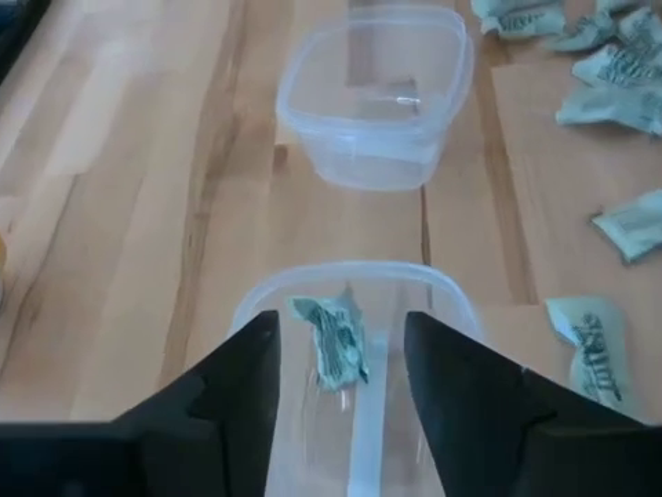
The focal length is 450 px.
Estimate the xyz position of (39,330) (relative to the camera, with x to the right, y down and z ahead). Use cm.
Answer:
(-16.2, 4.6, 23.6)

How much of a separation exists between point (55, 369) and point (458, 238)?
0.215 meters

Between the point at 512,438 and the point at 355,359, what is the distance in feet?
0.407

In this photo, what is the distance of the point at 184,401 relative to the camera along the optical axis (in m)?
0.062

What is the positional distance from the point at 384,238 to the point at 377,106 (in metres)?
0.095

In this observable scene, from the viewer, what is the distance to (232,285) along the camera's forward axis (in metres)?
0.229

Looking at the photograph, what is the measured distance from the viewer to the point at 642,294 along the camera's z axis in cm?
18.9

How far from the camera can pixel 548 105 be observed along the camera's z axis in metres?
0.250

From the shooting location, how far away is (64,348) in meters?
0.227

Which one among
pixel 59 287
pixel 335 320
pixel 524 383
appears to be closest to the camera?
pixel 524 383

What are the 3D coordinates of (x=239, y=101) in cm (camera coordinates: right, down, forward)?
(-6.3, -10.1, 30.3)

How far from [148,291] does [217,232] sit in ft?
0.162

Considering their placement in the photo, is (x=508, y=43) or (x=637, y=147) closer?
(x=637, y=147)

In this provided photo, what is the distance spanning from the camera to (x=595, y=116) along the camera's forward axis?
228 mm

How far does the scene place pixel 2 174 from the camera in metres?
0.314

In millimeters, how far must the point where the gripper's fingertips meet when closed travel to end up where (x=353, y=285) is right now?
107

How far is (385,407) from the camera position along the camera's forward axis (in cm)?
18.4

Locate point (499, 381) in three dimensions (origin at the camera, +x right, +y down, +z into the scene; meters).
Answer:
(0.026, 0.021, 0.072)

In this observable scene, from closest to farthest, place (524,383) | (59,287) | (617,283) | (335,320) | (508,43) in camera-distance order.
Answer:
(524,383) < (335,320) < (617,283) < (59,287) < (508,43)

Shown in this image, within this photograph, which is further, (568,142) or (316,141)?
(568,142)

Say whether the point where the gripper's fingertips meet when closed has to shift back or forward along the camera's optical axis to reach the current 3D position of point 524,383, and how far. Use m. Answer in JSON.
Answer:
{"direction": "back", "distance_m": 0.038}

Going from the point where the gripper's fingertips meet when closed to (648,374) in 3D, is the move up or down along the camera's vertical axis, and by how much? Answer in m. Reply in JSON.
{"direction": "down", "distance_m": 0.027}

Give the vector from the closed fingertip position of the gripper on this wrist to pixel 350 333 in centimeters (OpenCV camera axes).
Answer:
(0.4, 1.3, 6.6)

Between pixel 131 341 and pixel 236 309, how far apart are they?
58mm

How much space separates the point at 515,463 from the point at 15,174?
366 millimetres

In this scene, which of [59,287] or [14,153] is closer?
[59,287]

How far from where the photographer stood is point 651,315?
0.185 meters
